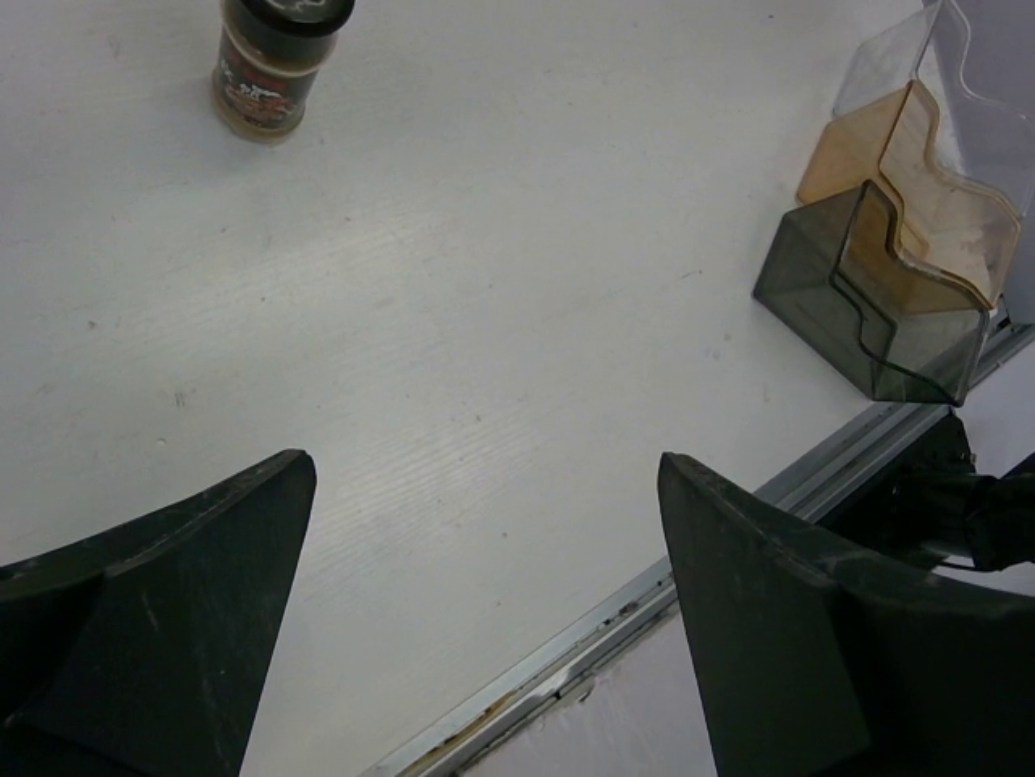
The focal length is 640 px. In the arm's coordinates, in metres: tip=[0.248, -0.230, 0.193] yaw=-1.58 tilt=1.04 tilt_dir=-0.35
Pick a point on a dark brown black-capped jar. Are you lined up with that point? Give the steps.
Dark brown black-capped jar: pixel (275, 47)
Going straight down, the gripper lands at: (317, 450)
Offset right in the image ~ -0.037 m
Offset up in the image ~ 0.138 m
Image right, in the arm's axes = (cos(yaw), sin(yaw)) = (cos(-1.58), sin(-1.58)) = (-0.009, -1.000)
Image up, in the arm's axes = (-sin(yaw), cos(yaw)) = (1.000, -0.009)
Move = offset right * image right + offset up * image up = -0.037 * (-0.009, -1.000) + 0.138 * (1.000, -0.009) = (0.138, 0.036) m
Goal = tip + move = (0.248, -0.230) + (0.138, 0.036) = (0.386, -0.194) m
Distance to move = sqrt(0.138**2 + 0.036**2) = 0.143 m
Lined up (within 0.02 m)? 0.143 >= 0.02, so no
